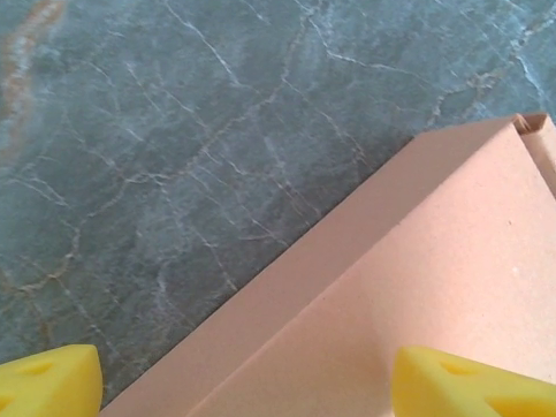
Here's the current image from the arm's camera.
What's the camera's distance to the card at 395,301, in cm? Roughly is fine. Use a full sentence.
The distance between the lens and the card at 395,301 is 10 cm.
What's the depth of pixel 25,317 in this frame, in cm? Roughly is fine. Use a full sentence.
Pixel 25,317 sits 11 cm from the camera.
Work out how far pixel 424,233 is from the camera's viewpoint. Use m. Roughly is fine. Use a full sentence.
Pixel 424,233 has a depth from the camera of 0.10 m.
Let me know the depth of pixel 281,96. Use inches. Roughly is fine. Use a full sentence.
Pixel 281,96 is at a depth of 5 in.
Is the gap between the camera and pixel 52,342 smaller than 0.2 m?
Yes
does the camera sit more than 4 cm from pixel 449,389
Yes
